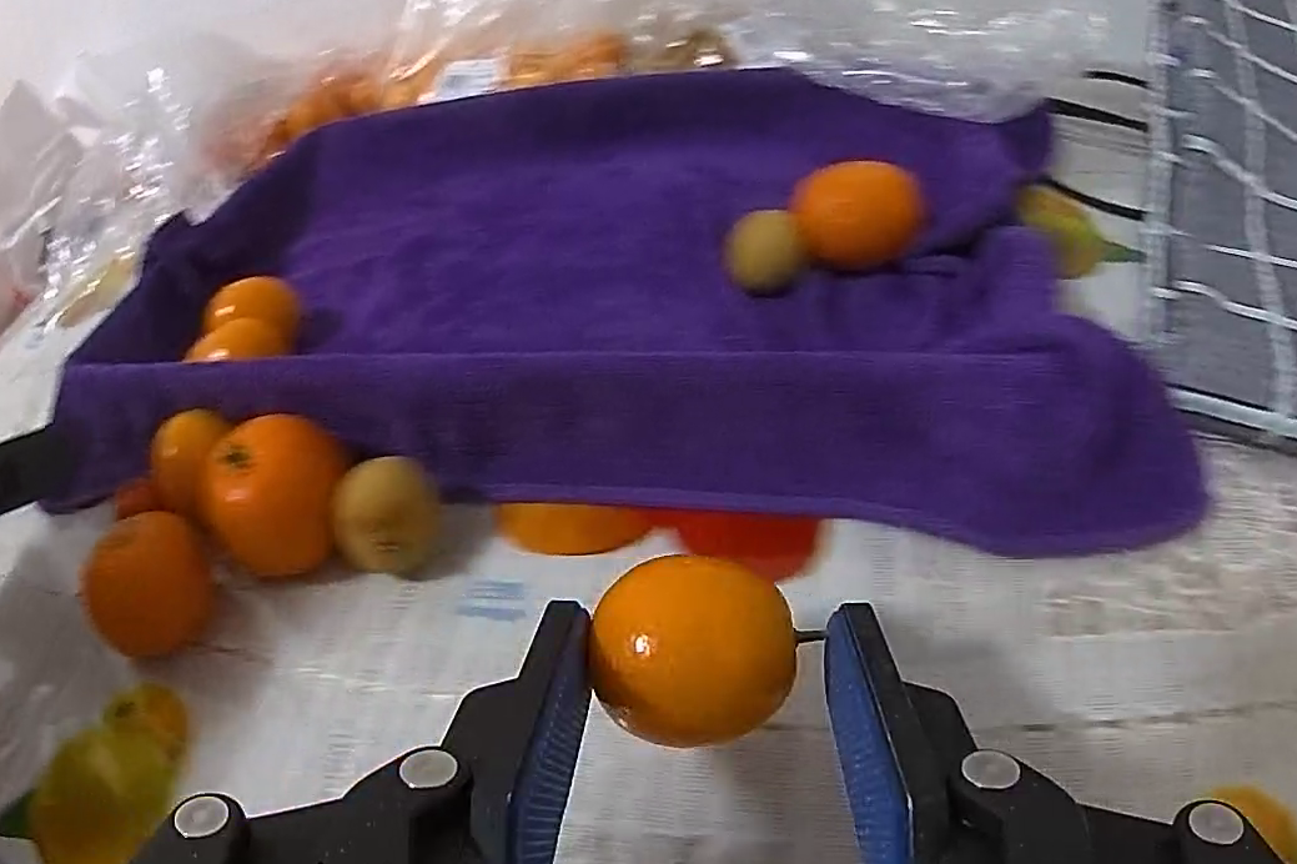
Input: Is the small yellow-green fruit at column 767, row 251 narrow enough to fit in the gripper, which opens to 10mm? Return a boolean.
Output: False
Input: If the small yellow-green fruit at column 767, row 251 stays put, which way does the round orange at column 267, row 482 go to reach it, right or left?
Output: Right.
Input: To head to the round orange at column 267, row 482, should the small yellow-green fruit at column 767, row 251 move down or up in the image?
Output: Down.
Input: Horizontal direction for moving the purple towel at column 523, row 307 to the round orange at column 267, row 482? (left/right)
Output: Left.
Input: versus the round orange at column 267, row 482, is the purple towel at column 523, row 307 farther or closer in camera depth?
Output: Farther.
Input: For moving the purple towel at column 523, row 307 to the round orange at column 267, row 482, state the direction in the image: up or down.
Output: Down.
